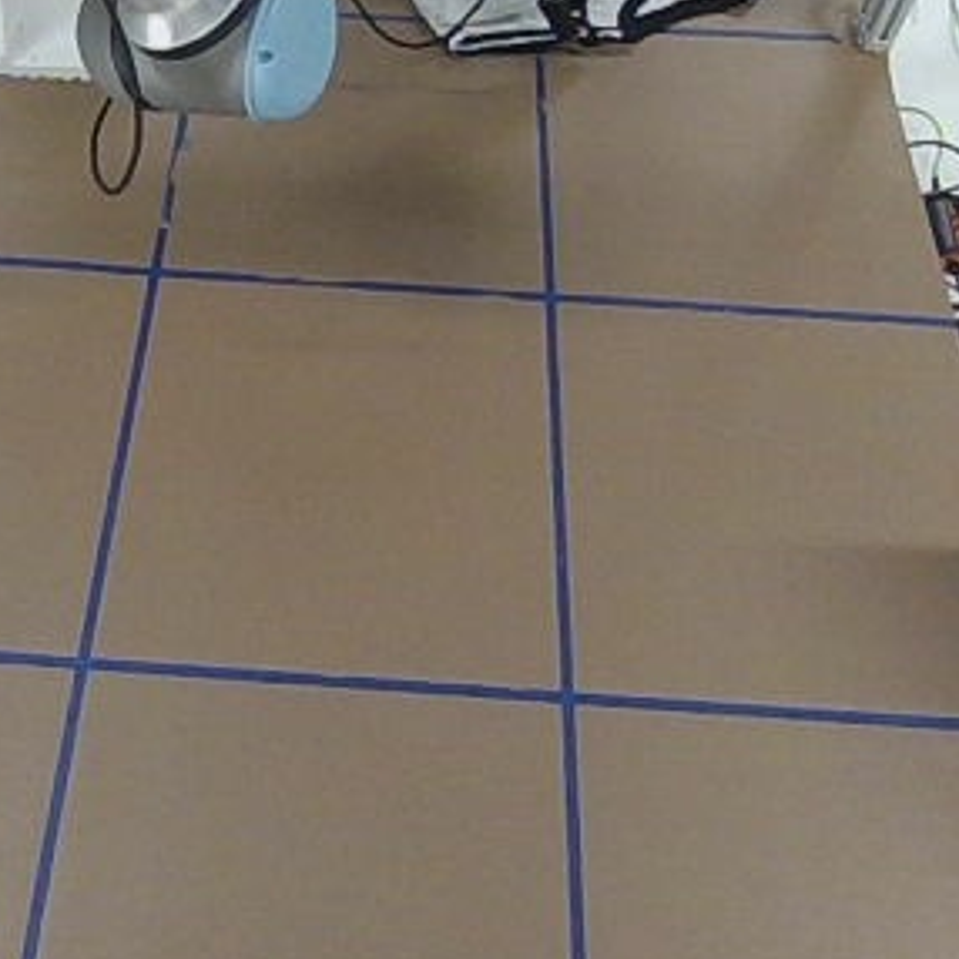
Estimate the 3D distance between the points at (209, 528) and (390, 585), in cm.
16.7
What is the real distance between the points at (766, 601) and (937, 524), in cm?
17.9
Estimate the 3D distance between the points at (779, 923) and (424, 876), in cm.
26.2
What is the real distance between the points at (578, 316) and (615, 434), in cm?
13.3
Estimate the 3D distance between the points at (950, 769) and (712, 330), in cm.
43.5
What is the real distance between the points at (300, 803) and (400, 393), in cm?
38.2
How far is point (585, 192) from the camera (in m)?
1.318
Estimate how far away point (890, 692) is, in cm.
100.8
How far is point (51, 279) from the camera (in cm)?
124.5
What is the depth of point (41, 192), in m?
1.312
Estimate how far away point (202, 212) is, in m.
1.298
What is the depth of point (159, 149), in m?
1.349
